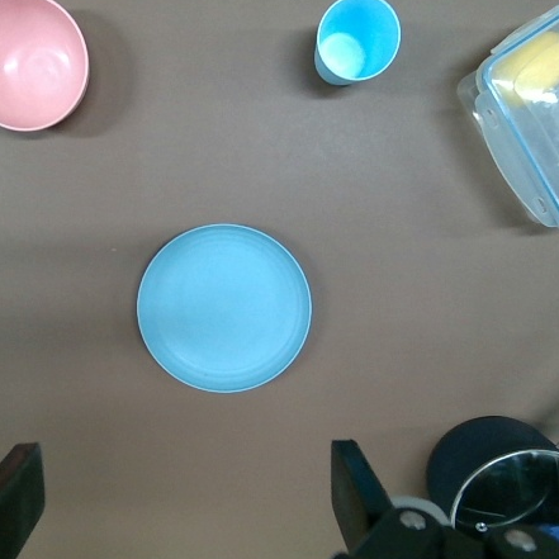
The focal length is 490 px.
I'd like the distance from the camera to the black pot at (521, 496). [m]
0.572 m
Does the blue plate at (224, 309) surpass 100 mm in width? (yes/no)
Yes
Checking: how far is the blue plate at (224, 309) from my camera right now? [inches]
22.7 in
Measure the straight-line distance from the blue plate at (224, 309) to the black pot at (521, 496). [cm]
41.3 cm
